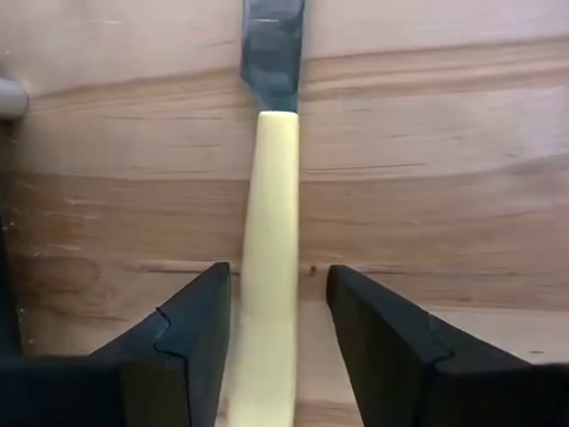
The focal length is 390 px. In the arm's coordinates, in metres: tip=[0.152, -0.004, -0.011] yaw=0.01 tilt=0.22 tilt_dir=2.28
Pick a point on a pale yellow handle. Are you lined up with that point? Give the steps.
Pale yellow handle: pixel (262, 392)
Where the gripper would land: (288, 283)
Error right in the picture ≈ -0.007 m
Error up in the picture ≈ -0.031 m
Picture right, in the arm's axes = (cos(yaw), sin(yaw)) = (cos(0.01), sin(0.01)) = (1.000, 0.010)
Picture up, in the arm's axes = (-sin(yaw), cos(yaw)) = (-0.010, 1.000)
Move = error right × picture right + error up × picture up = -0.007 × (1.000, 0.010) + (-0.031) × (-0.010, 1.000) = (-0.007, -0.031) m
New position = tip + move = (0.152, -0.004) + (-0.007, -0.031) = (0.145, -0.035) m
Length of the move = √((-0.007)² + (-0.031)²) = 0.032 m
Lined up (within 0.02 m)? 0.032 ≥ 0.02, so no
